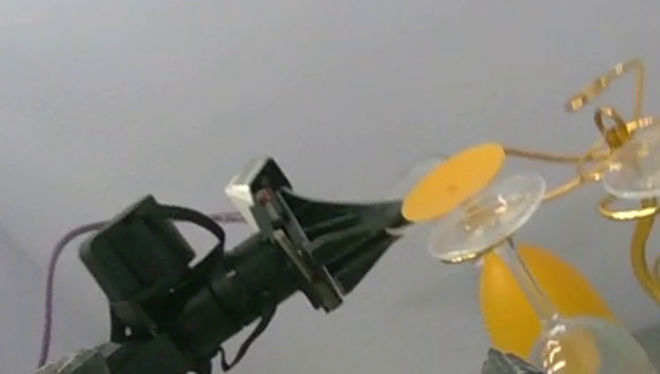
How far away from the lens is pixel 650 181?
1.089 ft

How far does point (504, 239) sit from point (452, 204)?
9.7 cm

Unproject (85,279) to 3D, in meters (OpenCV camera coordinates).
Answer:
(-0.355, 0.134, 1.082)

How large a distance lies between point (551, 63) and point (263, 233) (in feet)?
1.096

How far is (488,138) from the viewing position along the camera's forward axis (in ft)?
2.538

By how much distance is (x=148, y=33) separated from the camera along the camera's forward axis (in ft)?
2.799

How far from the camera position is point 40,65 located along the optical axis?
92.2cm

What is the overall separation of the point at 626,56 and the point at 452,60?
15.7 centimetres

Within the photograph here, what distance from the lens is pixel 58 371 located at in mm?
124

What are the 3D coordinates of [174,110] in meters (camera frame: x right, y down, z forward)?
(-0.181, -0.087, 0.888)

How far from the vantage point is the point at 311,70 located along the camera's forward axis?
2.648ft

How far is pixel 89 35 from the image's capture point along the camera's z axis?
0.879 metres

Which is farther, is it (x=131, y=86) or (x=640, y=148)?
(x=131, y=86)

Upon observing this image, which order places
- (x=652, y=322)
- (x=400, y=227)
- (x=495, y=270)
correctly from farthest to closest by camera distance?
(x=652, y=322) > (x=400, y=227) > (x=495, y=270)

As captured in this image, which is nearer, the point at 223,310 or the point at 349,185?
the point at 223,310

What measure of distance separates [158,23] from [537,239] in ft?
1.546

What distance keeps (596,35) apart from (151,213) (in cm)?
42.4

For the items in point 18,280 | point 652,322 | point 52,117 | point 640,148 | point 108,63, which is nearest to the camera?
point 640,148

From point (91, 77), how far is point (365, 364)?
49.4 centimetres

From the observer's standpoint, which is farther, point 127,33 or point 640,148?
point 127,33

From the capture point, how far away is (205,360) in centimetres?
56.9

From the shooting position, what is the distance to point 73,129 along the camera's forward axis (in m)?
0.954

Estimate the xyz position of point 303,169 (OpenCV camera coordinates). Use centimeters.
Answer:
(-3.1, -1.8, 86.6)
